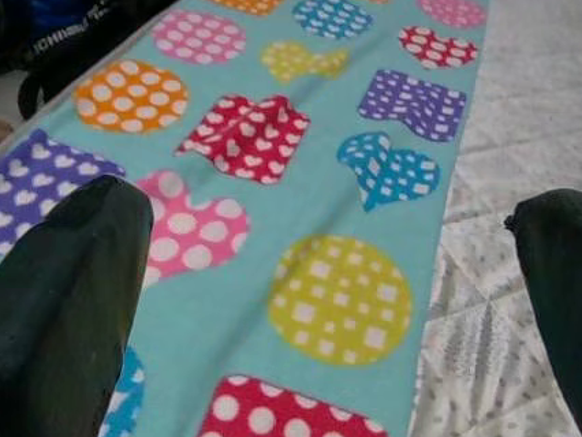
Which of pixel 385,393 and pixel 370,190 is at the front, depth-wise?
Pixel 385,393
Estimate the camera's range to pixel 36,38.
858 millimeters
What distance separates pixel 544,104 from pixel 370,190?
265 millimeters
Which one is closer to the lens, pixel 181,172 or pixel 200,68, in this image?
Pixel 181,172
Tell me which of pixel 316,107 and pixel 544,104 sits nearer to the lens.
Pixel 316,107
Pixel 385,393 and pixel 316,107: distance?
258 millimeters
